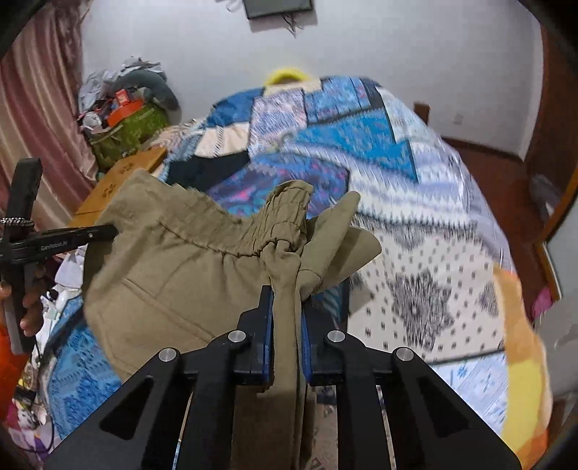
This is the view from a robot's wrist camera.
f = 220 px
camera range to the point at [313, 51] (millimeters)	1014
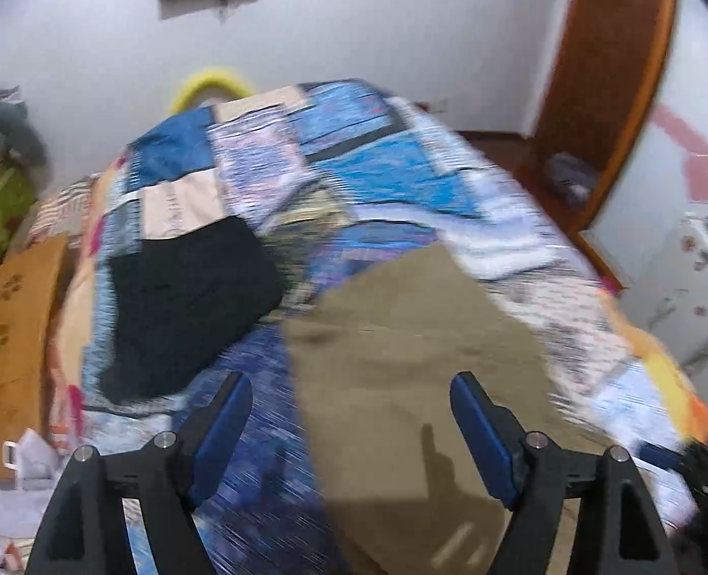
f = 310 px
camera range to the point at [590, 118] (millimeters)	1380
